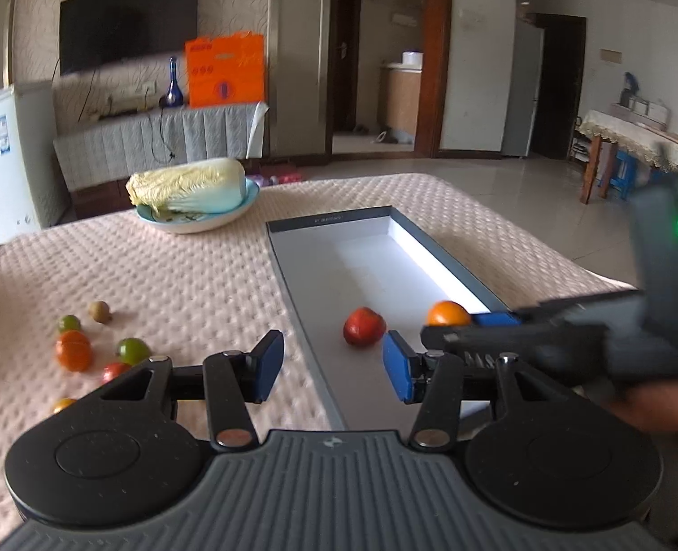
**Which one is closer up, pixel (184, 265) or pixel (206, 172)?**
Between pixel (184, 265) and pixel (206, 172), the one more in the foreground is pixel (184, 265).

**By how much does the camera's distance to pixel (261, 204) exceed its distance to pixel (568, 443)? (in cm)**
The front-to-back separation from pixel (568, 443) back to pixel (261, 204) is 48.3 cm.

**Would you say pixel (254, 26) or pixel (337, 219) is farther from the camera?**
From the camera's viewpoint, the farther of pixel (254, 26) and pixel (337, 219) is pixel (254, 26).

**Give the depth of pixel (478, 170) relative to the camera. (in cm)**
Looking through the camera, pixel (478, 170) is about 254.8 cm away.

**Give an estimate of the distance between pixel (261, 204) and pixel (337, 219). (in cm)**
The estimated distance from pixel (337, 219) to pixel (261, 204) is 17.1 cm.

